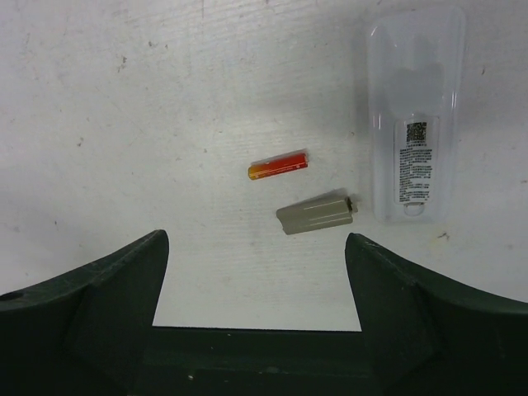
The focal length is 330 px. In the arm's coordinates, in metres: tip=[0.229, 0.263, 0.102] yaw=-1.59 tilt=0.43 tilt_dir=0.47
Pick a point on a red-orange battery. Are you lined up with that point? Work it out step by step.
Red-orange battery: at (292, 161)
Spot straight below the gripper: (284, 163)
Offset right in the image ≈ 0.005 m
Offset up in the image ≈ 0.001 m
Image right, in the arm's axes = (cos(yaw), sin(yaw)) = (cos(-1.59), sin(-1.59)) = (-0.019, -1.000)
Image up, in the arm's axes = (-sin(yaw), cos(yaw)) = (1.000, -0.019)
Move = offset right × image right + offset up × image up = 0.005 × (-0.019, -1.000) + 0.001 × (1.000, -0.019) = (0.001, -0.005) m
Target = tip + move = (0.229, 0.263) + (0.001, -0.005) = (0.230, 0.258) m
Length of the move = √(0.001² + (-0.005)²) = 0.005 m
Lined up (within 0.02 m)? 0.005 < 0.02, so yes
